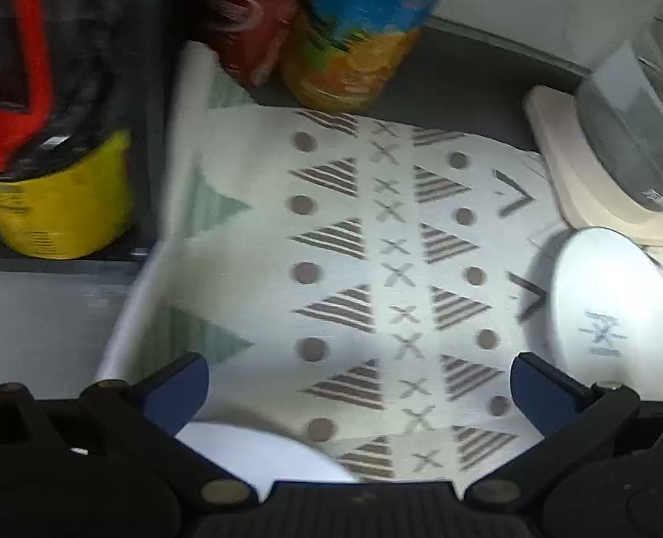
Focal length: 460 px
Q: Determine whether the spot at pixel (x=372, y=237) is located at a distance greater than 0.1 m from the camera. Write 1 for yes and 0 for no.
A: 1
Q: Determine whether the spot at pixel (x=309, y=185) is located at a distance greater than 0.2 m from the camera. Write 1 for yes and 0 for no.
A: 1
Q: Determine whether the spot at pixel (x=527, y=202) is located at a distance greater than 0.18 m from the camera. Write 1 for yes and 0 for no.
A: 1
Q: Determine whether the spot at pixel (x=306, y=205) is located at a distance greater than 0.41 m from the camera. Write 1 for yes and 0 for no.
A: 0
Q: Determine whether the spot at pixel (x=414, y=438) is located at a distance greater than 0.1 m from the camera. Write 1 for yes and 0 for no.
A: 1
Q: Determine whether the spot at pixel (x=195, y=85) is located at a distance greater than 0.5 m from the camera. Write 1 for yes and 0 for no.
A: 0
